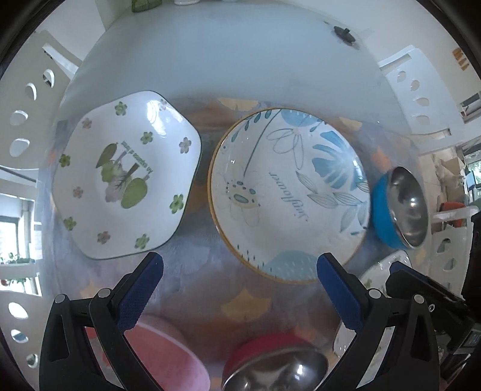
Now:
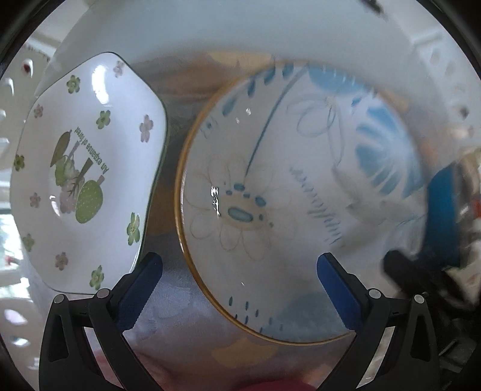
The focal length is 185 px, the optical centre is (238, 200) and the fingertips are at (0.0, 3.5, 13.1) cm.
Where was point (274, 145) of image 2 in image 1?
[260, 158]
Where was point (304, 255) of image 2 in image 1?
[281, 224]
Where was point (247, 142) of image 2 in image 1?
[244, 157]
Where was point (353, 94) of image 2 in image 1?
[310, 125]
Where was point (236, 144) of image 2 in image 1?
[237, 158]
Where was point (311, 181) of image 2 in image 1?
[282, 179]
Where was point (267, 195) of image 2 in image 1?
[256, 187]
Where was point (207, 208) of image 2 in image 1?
[223, 193]
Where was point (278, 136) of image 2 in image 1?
[262, 153]
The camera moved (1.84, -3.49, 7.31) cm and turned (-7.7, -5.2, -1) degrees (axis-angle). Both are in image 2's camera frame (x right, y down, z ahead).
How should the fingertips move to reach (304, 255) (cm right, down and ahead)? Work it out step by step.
Same point in image 1: (281, 224)
Lens distortion: too large to triangulate
Estimated depth ≈ 11.2 cm
Right of the camera ≈ 4.3 cm
Down from the camera ≈ 3.6 cm
Offset = (right, down, depth) − fingertips = (4.3, 3.6, 11.2) − (0.0, 3.5, 13.1) = (4.3, 0.1, -1.9) cm
Between the fingers? maybe
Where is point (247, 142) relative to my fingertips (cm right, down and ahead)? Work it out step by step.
Same point in image 1: (244, 157)
Lens distortion: too large to triangulate
Estimated depth ≈ 11.1 cm
Right of the camera = (x − centre x) × depth / focal length = (247 − 238) × 11.1 / 185 = 0.5 cm
Down from the camera = (y − centre y) × depth / focal length = (142 − 200) × 11.1 / 185 = -3.5 cm
Offset = (right, down, depth) − fingertips = (0.5, -3.5, 11.1) − (0.0, 3.5, 13.1) = (0.5, -7.0, -2.0) cm
Between the fingers? no
